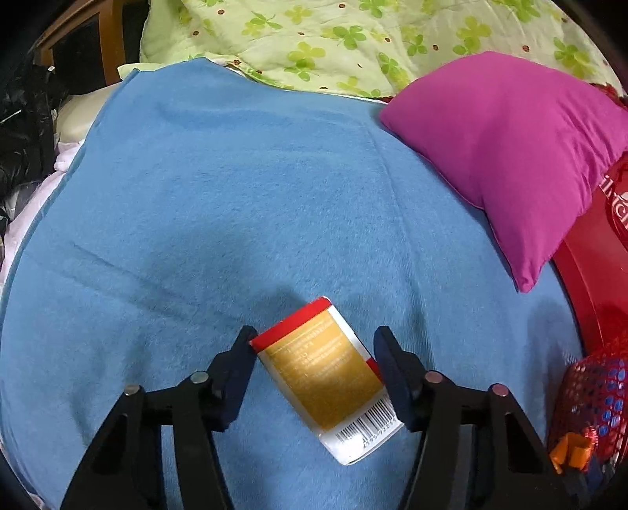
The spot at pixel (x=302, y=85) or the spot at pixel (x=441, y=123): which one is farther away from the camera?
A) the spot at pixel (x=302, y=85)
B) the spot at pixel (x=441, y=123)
A)
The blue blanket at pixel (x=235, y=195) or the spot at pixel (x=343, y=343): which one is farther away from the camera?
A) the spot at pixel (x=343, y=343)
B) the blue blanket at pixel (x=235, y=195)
B)
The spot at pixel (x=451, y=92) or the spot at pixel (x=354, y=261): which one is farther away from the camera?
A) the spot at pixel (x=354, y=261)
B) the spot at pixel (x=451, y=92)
B)
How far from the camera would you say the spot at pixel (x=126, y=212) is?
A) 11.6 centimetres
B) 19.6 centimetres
B)
